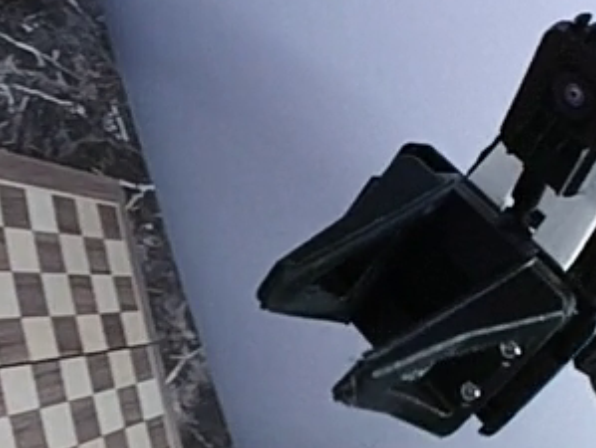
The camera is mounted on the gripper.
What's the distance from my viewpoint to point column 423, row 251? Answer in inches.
about 9.8 in
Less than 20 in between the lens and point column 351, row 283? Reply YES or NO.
YES
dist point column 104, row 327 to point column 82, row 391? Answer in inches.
about 2.4 in
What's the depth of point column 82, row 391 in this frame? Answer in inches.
about 17.2 in
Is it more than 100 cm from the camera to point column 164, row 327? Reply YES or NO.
NO
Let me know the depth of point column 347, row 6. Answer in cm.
about 72.1 cm
